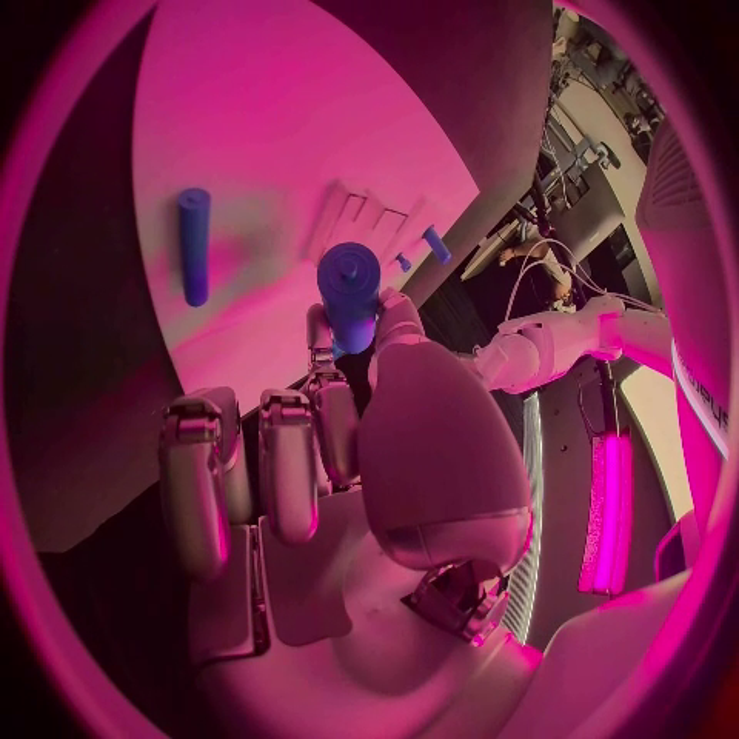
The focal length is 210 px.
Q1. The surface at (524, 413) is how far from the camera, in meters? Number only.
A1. 2.587

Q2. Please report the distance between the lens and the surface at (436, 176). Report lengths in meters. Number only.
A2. 0.165

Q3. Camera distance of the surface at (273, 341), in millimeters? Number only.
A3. 214

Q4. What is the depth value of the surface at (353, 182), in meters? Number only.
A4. 0.120

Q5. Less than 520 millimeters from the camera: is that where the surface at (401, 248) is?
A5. yep

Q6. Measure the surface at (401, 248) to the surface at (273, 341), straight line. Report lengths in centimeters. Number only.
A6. 17.5

